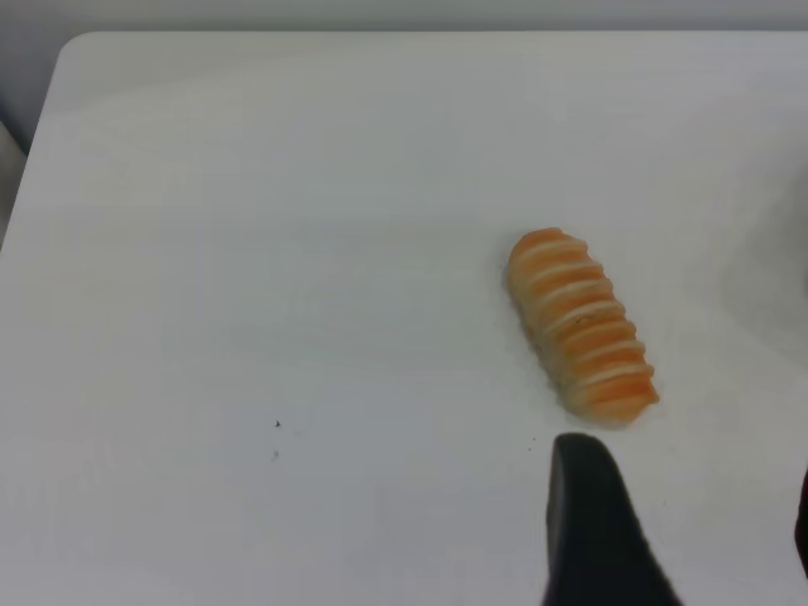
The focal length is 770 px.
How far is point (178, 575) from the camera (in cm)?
45.8
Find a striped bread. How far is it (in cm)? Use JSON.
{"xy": [590, 350], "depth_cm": 49.5}
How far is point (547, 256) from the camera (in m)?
0.53
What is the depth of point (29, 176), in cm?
59.4
